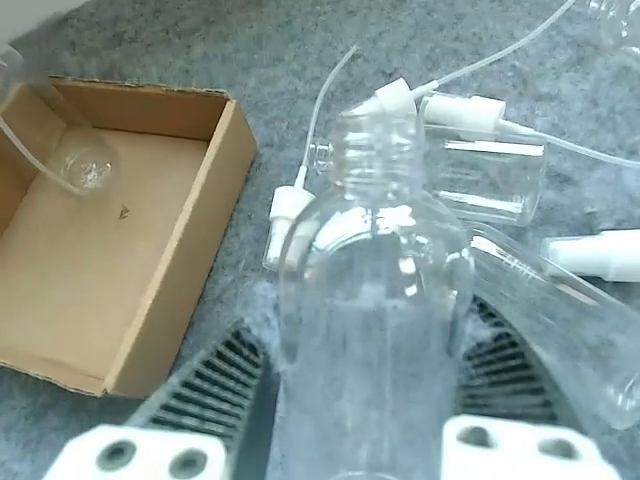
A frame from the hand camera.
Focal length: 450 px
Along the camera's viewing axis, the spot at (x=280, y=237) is 22.7 cm out.
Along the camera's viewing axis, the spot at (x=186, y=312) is 22.7 cm out.
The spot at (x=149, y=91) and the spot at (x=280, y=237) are 11.6 cm apart.
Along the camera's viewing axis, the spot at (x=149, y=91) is 25.6 cm out.
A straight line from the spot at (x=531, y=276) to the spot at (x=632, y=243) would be 4.2 cm long.
